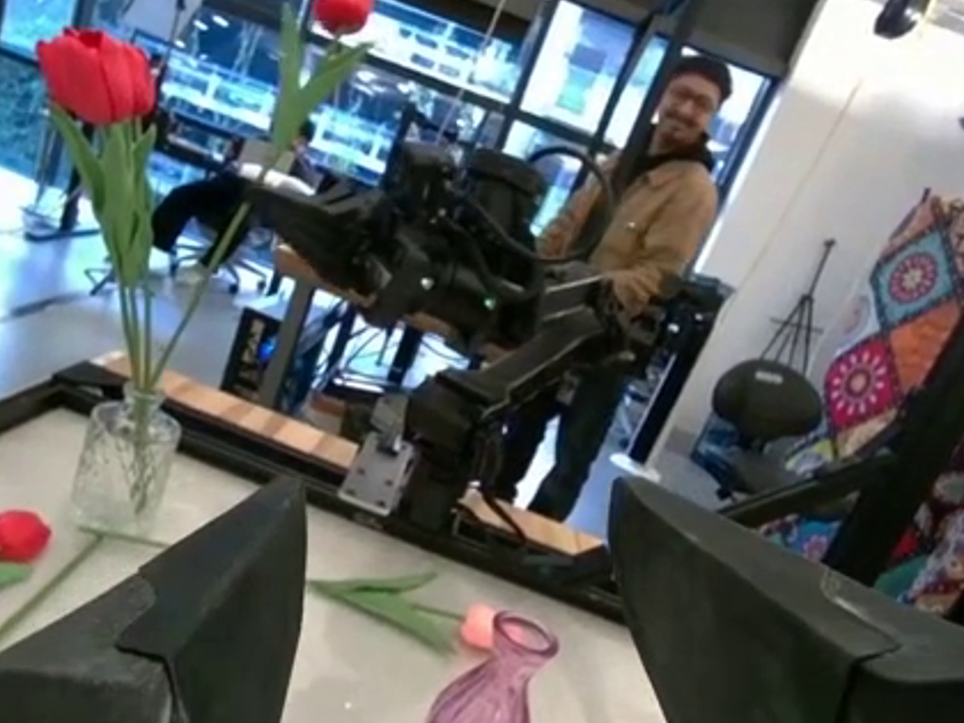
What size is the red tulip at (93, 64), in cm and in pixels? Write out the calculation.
Real size ≈ 4.9 cm
Edge pixels: (85, 31), (108, 123)
Size in the image = √((108 − 85)² + (123 − 31)²) = 95 px
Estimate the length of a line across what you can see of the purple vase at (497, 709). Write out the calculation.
Real size ≈ 4.8 cm
Edge pixels: (442, 695), (528, 718)
Size in the image = √((528 − 442)² + (718 − 695)²) = 89 px
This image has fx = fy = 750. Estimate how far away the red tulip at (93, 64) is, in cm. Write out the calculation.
Depth = focal length × real size / size in the image = 750 × 4.9 / 95 = 38.7 cm
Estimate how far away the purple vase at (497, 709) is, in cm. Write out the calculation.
Depth = focal length × real size / size in the image = 750 × 4.8 / 89 = 40.4 cm
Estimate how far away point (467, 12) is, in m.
4.016
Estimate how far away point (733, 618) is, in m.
0.074
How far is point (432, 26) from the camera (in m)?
4.047
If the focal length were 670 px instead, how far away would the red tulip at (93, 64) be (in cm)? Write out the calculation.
Depth = focal length × real size / size in the image = 670 × 4.9 / 95 = 34.6 cm
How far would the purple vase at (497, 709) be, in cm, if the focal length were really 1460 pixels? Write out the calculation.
Depth = focal length × real size / size in the image = 1460 × 4.8 / 89 = 78.7 cm
